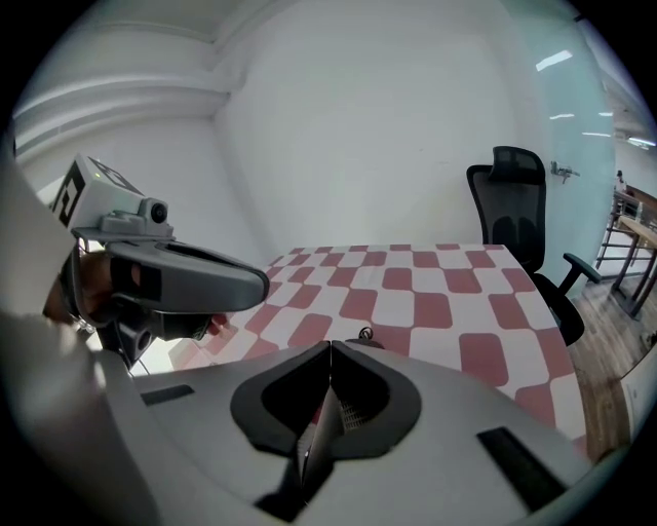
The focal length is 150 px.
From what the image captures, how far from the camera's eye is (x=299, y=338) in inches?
10.36

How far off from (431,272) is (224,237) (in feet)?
4.940

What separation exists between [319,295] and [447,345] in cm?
26.9

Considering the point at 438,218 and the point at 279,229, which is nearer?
the point at 438,218

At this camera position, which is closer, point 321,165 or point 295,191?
point 321,165

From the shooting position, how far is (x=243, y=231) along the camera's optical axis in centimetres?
140.3

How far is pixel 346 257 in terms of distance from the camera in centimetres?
48.8

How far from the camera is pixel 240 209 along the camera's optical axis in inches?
53.66

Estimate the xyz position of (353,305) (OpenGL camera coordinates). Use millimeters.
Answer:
(45, -84, -302)

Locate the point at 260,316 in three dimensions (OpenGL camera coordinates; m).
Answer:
(-0.168, -0.127, -0.340)

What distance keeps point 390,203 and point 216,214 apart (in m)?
1.392

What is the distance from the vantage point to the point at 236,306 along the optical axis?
85 mm

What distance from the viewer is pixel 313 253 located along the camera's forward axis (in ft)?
1.907

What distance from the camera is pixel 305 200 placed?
1096 mm

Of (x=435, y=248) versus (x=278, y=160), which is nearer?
(x=435, y=248)

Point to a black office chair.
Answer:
(517, 204)

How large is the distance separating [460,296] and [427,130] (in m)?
0.896

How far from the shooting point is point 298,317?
0.311 m
